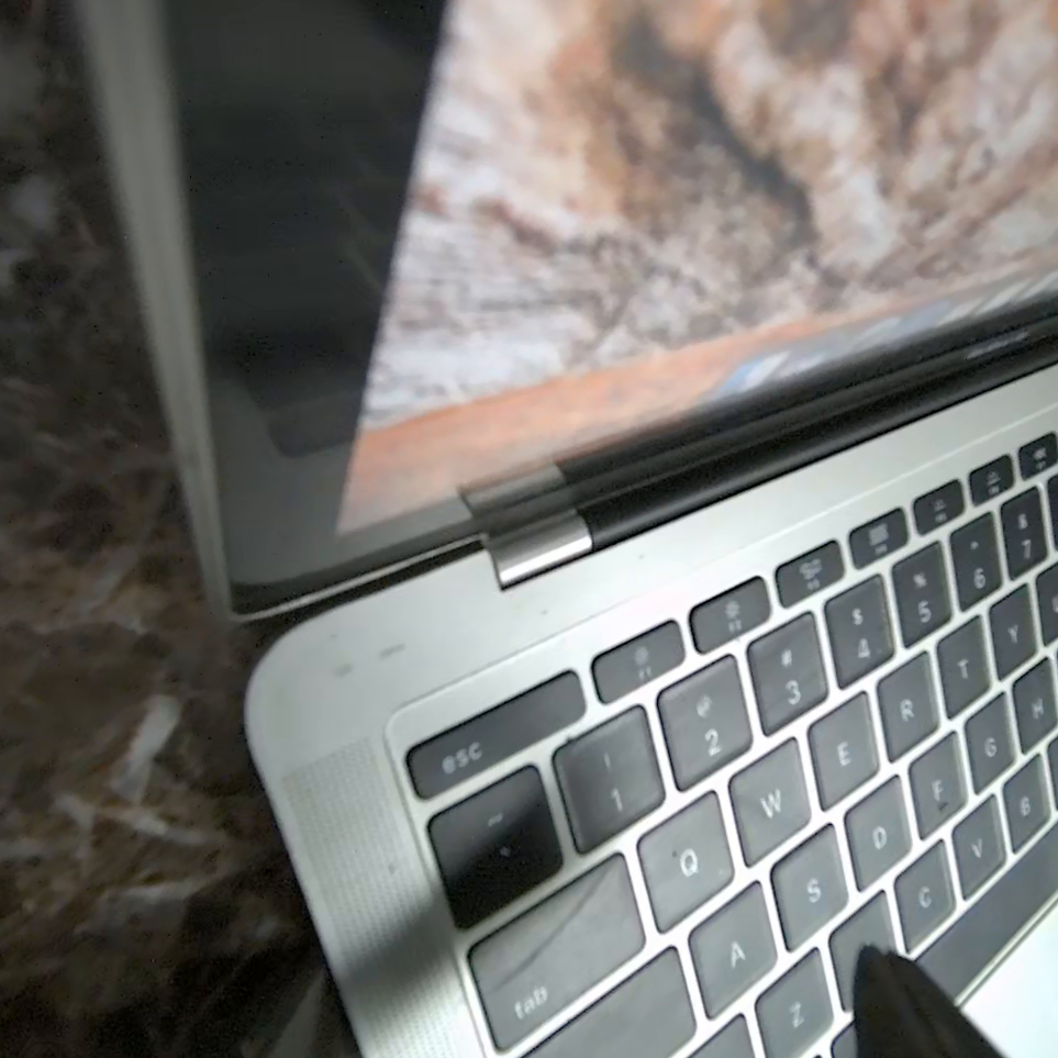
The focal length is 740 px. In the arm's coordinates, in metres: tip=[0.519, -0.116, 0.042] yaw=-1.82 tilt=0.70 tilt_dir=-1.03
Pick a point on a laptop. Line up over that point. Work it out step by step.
Laptop: at (730, 454)
Spot straight below the gripper: (548, 940)
Offset right in the image ≈ 0.035 m
Offset up in the image ≈ 0.069 m
Image right, in the arm's axes = (cos(yaw), sin(yaw)) = (cos(-1.82), sin(-1.82)) = (-0.247, -0.969)
Image up, in the arm's axes = (-sin(yaw), cos(yaw)) = (0.969, -0.247)
Move = offset right × image right + offset up × image up = 0.035 × (-0.247, -0.969) + 0.069 × (0.969, -0.247) = (0.058, -0.051) m
New position = tip + move = (0.519, -0.116) + (0.058, -0.051) = (0.577, -0.167) m
Distance to move = √(0.058² + (-0.051)²) = 0.077 m
Lined up already (within 0.02 m)? 0.077 ≥ 0.02, so no
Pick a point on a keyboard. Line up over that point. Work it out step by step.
Keyboard: at (861, 756)
Spot straight below the gripper: (548, 940)
Offset right in the image ≈ 0.067 m
Offset up in the image ≈ 0.017 m
Image right, in the arm's axes = (cos(yaw), sin(yaw)) = (cos(-1.82), sin(-1.82)) = (-0.247, -0.969)
Image up, in the arm's axes = (-sin(yaw), cos(yaw)) = (0.969, -0.247)
Move = offset right × image right + offset up × image up = 0.067 × (-0.247, -0.969) + 0.017 × (0.969, -0.247) = (0.000, -0.069) m
New position = tip + move = (0.519, -0.116) + (0.000, -0.069) = (0.519, -0.185) m
Distance to move = √(0.000² + (-0.069)²) = 0.069 m
Lined up already (within 0.02 m)? 0.069 ≥ 0.02, so no
